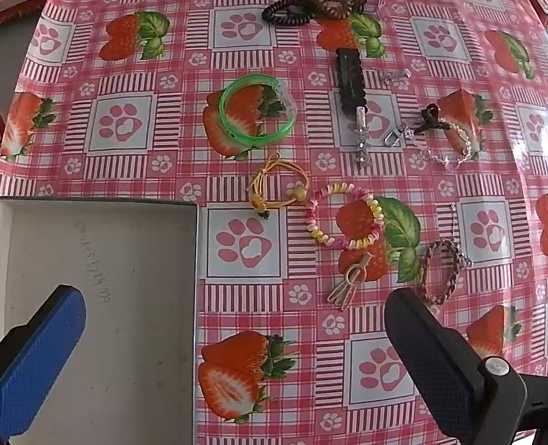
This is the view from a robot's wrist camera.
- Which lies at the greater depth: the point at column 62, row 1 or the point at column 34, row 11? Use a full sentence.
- Between the point at column 34, row 11 and the point at column 62, row 1, the one that lies farther from the camera is the point at column 34, row 11.
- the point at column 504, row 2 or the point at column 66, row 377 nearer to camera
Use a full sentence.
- Looking at the point at column 504, row 2 and the point at column 66, row 377, the camera sits closer to the point at column 66, row 377.
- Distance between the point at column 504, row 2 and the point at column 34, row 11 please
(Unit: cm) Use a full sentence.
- The direct distance between the point at column 504, row 2 and the point at column 34, row 11 works out to 144.5cm.
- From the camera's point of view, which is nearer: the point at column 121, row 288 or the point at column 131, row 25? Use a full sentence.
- In this photo, of the point at column 121, row 288 and the point at column 131, row 25, the one closer to the camera is the point at column 121, row 288.
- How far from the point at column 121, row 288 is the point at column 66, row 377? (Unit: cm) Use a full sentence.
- A string stretched from the point at column 66, row 377 to the point at column 121, row 288 would measure 10.9cm.
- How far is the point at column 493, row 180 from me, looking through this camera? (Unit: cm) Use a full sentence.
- The point at column 493, row 180 lies at roughly 34.7cm from the camera.
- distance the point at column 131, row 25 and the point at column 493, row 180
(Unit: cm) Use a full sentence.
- Measured in 3D, the distance from the point at column 131, row 25 to the point at column 493, row 180 is 46.5cm.
